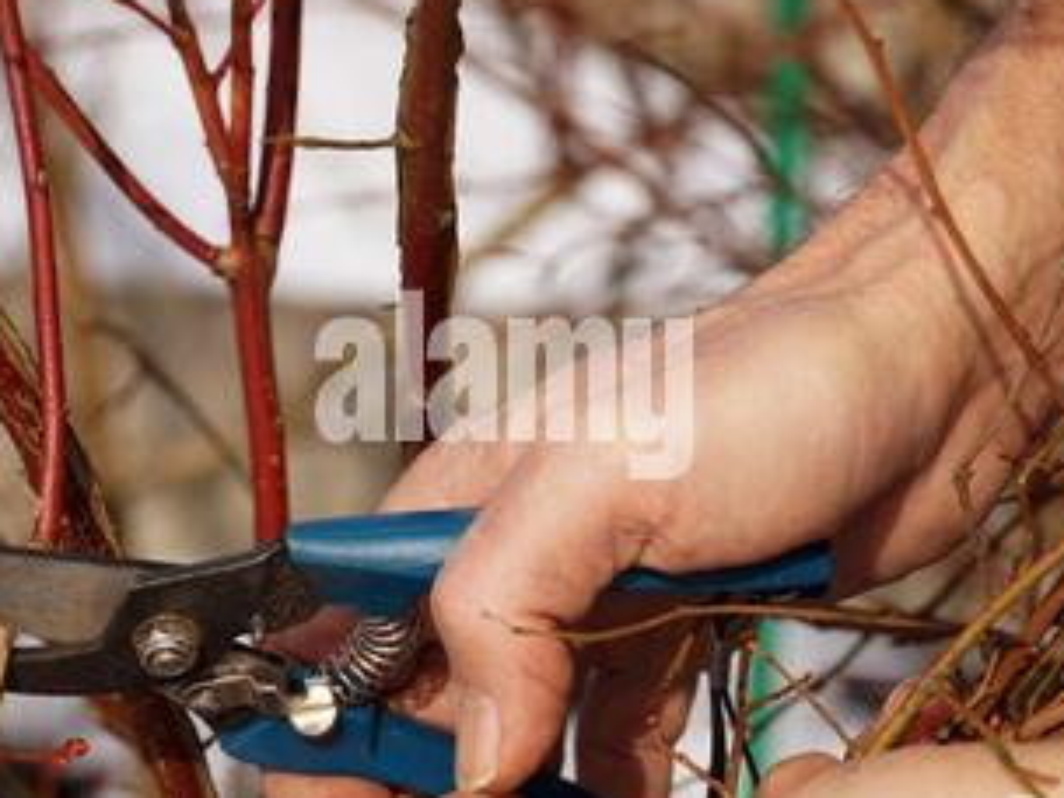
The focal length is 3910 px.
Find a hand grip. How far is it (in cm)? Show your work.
Position in the image: (428, 537)
Endpoints: (288, 551), (827, 579)
Span in the image = √((827 - 288)² + (579 - 551)²) = 540 px
True span ≈ 11.4 cm
Distance = focal length · true span / span in the image = 3910 · 11.4 / 540 = 82.5 cm
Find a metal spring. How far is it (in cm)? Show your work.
Position in the image: (372, 659)
Endpoints: (334, 691), (418, 621)
Span in the image = √((418 - 334)² + (691 - 621)²) = 109 px
True span ≈ 2.4 cm
Distance = focal length · true span / span in the image = 3910 · 2.4 / 109 = 86.1 cm
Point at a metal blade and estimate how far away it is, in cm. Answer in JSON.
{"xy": [29, 586], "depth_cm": 82.3}
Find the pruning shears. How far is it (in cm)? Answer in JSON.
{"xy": [236, 638], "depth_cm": 84.6}
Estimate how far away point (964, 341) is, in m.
0.852
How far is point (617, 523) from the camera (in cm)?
79.7
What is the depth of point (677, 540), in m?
0.806
